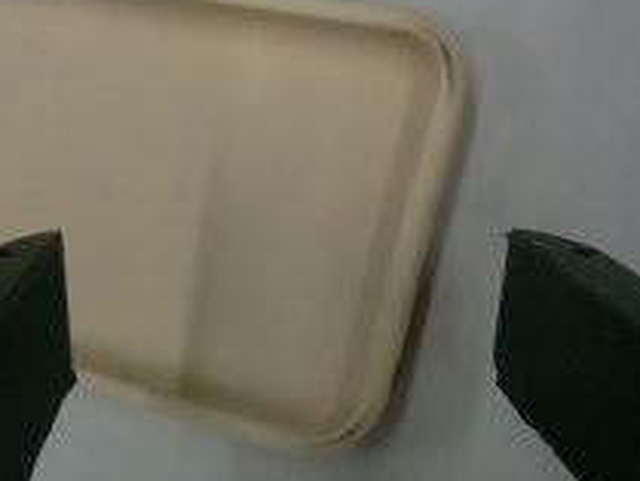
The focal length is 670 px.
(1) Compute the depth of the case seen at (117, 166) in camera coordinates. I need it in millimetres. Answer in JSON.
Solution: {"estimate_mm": 138}
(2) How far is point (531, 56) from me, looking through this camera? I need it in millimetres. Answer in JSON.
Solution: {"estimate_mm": 127}
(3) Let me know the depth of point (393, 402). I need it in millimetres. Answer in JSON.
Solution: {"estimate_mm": 131}
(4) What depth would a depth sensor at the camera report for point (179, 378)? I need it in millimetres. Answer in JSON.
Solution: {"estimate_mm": 136}
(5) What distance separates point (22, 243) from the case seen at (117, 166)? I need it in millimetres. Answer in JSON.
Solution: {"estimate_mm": 52}
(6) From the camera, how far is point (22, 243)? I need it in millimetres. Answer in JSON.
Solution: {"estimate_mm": 89}
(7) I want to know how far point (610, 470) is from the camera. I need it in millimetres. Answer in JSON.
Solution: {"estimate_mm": 76}
